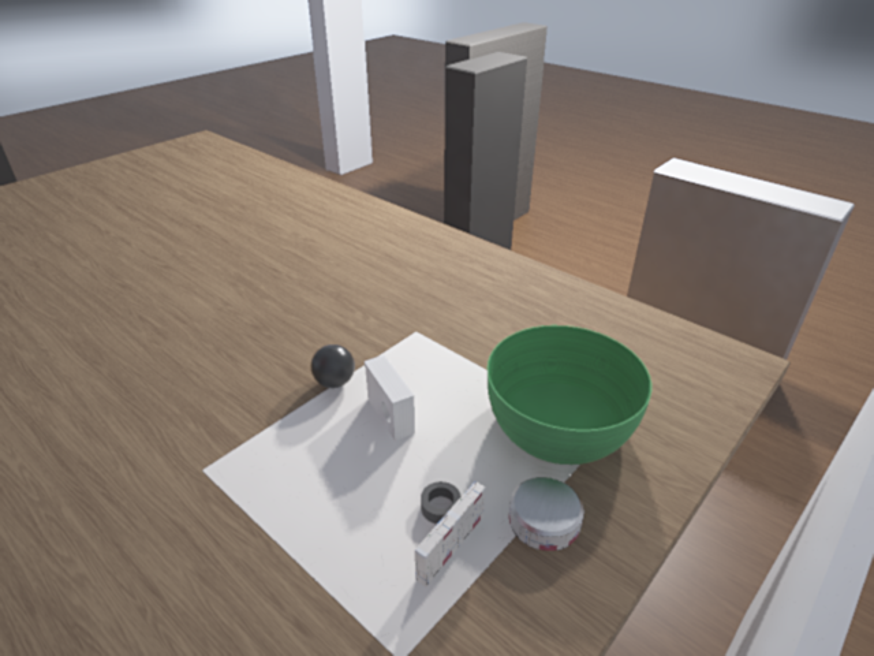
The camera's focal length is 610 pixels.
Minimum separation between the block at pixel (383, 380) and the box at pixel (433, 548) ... 0.151 m
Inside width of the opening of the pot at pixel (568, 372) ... 0.212 m
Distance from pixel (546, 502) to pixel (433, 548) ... 0.154 m
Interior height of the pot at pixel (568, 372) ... 0.089 m
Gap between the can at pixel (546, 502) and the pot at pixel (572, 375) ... 0.031 m
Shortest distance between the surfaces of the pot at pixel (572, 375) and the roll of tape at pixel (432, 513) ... 0.100 m
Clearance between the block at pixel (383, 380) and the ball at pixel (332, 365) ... 0.031 m
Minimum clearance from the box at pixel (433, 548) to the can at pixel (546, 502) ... 0.030 m
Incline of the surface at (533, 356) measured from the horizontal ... 74°
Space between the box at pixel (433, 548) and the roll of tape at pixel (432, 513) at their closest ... 0.010 m
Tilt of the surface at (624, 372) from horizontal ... 80°
